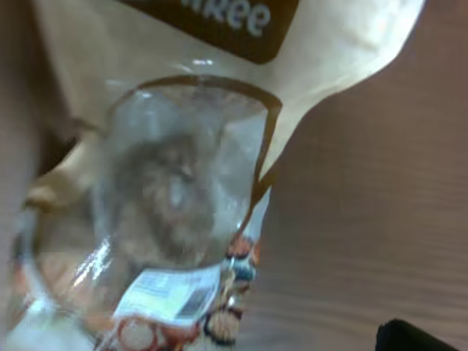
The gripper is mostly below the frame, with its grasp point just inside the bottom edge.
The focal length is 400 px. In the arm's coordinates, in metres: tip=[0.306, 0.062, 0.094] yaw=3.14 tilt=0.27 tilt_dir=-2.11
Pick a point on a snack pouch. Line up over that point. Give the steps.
Snack pouch: pixel (179, 199)
Going straight down, the gripper lands at: (158, 242)
Gap right in the picture ≈ 0.010 m
Gap up in the picture ≈ 0.016 m
Picture right, in the arm's axes = (cos(yaw), sin(yaw)) = (cos(3.14), sin(3.14)) = (-1.000, 0.002)
Picture up, in the arm's axes = (-sin(yaw), cos(yaw)) = (-0.002, -1.000)
Move = gap right × picture right + gap up × picture up = 0.010 × (-1.000, 0.002) + 0.016 × (-0.002, -1.000) = (-0.010, -0.016) m
Goal = tip + move = (0.306, 0.062) + (-0.010, -0.016) = (0.296, 0.046) m
Distance to move = √((-0.010)² + (-0.016)²) = 0.019 m
Lined up before moving (within 0.02 m)? 0.019 < 0.02, so yes
